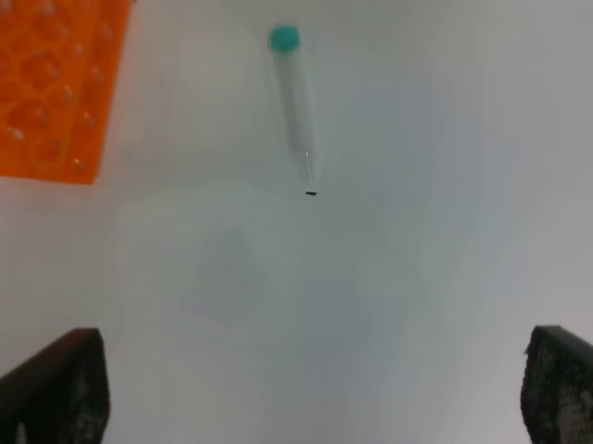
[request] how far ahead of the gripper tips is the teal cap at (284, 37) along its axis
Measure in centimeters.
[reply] 36.1 centimeters.
